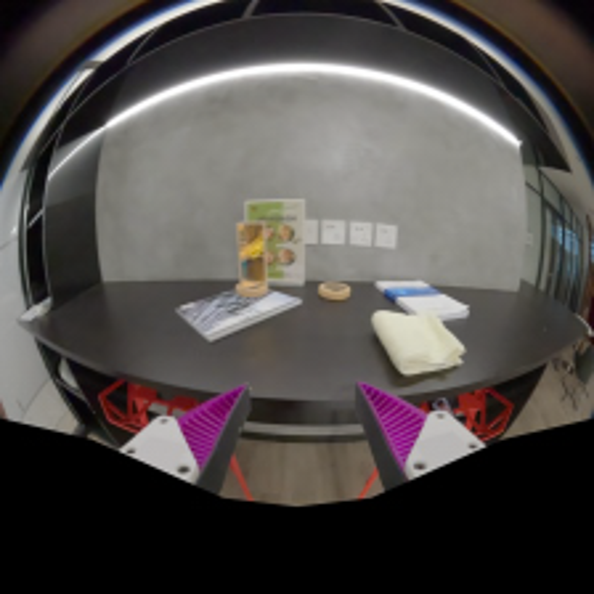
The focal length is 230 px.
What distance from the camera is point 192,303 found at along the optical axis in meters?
0.66

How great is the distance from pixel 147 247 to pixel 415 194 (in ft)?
3.81

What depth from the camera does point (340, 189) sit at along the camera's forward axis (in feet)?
2.55

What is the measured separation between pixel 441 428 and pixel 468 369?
413mm

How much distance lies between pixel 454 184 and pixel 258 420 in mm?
1484

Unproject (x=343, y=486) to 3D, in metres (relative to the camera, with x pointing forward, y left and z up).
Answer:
(0.889, -0.243, -1.007)

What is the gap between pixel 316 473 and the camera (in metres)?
0.99

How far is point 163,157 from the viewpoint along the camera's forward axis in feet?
2.44

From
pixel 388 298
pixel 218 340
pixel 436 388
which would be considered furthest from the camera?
pixel 388 298

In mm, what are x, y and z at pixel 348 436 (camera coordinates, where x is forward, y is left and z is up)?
(1173, -304, -830)

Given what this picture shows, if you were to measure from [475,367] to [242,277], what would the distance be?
0.68 metres

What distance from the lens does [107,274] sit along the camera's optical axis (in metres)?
0.93

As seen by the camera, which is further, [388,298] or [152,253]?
[152,253]

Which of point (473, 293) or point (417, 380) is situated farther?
point (473, 293)

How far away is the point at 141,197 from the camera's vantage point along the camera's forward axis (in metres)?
0.80

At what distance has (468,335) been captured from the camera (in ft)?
1.58

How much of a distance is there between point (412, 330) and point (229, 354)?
0.38 meters

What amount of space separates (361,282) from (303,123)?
669 millimetres

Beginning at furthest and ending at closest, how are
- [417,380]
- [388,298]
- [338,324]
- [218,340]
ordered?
[388,298] > [338,324] > [218,340] > [417,380]

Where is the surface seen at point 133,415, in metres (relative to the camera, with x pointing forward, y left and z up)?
(0.528, 0.530, -0.385)

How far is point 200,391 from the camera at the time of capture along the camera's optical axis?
34.0 centimetres

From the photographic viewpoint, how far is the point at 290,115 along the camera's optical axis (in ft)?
2.25

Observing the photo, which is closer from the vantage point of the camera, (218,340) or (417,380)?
(417,380)
